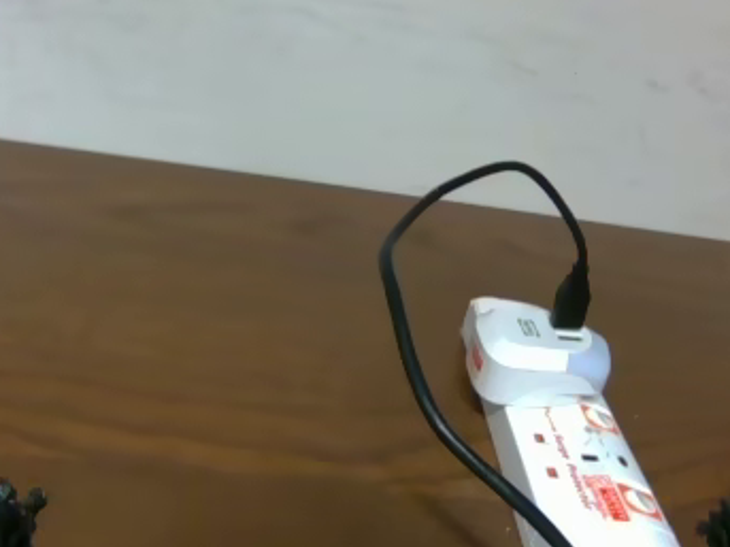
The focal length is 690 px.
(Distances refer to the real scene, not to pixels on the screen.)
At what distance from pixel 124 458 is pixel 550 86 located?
0.455 metres

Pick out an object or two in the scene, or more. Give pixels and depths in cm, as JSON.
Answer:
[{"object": "pale wall", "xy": [220, 24], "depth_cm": 55.3}, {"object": "socket", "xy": [582, 492], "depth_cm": 30.3}, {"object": "dark wood-grain table", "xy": [7, 301], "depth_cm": 39.7}]

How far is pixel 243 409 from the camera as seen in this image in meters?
0.349

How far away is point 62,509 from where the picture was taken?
0.279 m

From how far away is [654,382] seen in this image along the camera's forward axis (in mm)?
437

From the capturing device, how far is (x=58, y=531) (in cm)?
27.0

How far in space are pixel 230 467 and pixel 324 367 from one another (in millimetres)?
93

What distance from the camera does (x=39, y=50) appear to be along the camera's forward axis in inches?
21.82

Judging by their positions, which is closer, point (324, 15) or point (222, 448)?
point (222, 448)

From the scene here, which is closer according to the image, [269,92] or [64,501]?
[64,501]

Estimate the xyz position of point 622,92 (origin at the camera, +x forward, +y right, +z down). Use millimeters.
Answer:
(595, 220, -154)

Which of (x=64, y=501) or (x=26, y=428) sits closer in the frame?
(x=64, y=501)

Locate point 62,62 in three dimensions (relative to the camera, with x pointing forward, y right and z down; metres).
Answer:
(0.560, -0.244, -0.170)

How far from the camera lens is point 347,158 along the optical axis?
2.007ft

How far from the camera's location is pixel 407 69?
57.6 centimetres

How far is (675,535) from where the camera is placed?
324 millimetres

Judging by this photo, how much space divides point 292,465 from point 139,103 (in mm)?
379

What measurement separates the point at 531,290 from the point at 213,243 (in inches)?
9.15
